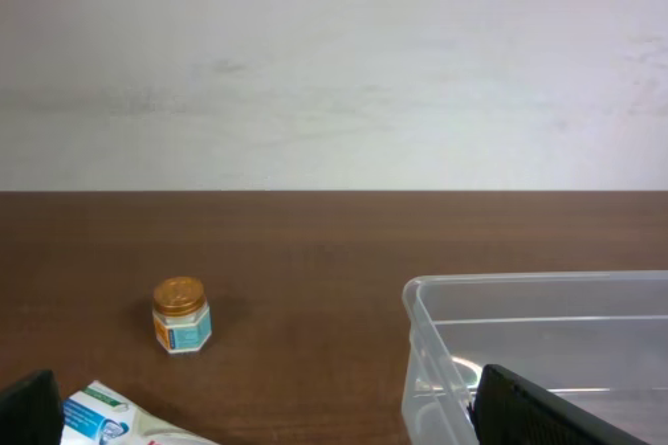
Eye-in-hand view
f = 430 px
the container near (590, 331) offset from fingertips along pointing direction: 6.4 in
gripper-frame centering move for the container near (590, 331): right: 8.5 in / down: 4.4 in
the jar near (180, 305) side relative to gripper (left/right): left
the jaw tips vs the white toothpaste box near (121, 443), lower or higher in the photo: higher
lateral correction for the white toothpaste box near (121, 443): left
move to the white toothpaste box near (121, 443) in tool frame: left: 3.3 in / down: 5.3 in / forward: 3.7 in
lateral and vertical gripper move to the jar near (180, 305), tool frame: left: 2.7 in / down: 4.5 in
